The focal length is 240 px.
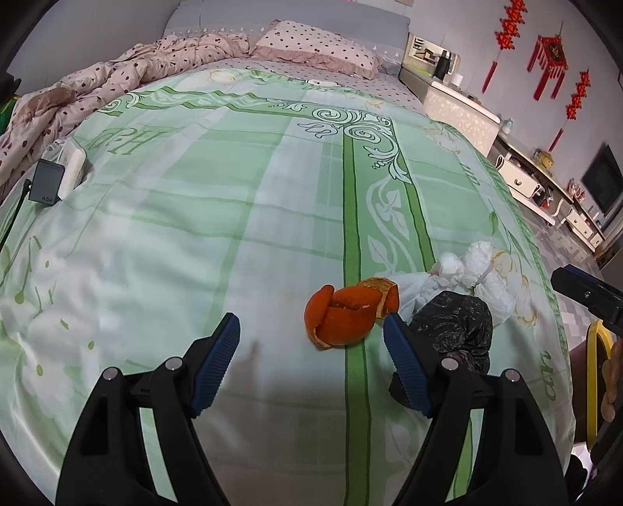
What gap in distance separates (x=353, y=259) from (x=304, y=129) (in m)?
0.25

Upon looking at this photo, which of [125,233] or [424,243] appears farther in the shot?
[424,243]

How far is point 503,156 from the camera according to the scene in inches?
52.94

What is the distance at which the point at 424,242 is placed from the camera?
0.781 feet

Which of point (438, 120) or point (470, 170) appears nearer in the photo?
point (470, 170)

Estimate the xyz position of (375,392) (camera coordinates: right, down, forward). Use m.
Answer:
(0.043, 0.094, 0.138)

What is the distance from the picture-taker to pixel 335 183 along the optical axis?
0.895ft

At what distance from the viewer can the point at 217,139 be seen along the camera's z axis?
29.8 centimetres

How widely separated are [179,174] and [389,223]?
245mm

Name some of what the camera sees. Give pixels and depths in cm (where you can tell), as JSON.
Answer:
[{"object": "green cover", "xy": [241, 217], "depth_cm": 21.6}, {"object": "grey charger", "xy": [45, 182]}, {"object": "crumpled black bag", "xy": [455, 323], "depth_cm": 13.1}, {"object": "orange peel", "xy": [349, 313], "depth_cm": 14.4}]

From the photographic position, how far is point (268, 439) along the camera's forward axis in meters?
0.11

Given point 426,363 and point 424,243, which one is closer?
point 426,363

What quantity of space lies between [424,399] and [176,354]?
0.483ft

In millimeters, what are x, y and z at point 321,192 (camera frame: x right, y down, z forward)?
(10, -66, 258)

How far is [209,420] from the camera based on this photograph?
4.18 inches

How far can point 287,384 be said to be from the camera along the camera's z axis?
0.14 metres

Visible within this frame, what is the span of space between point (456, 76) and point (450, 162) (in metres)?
1.40

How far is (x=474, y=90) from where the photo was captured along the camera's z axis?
57.94 inches
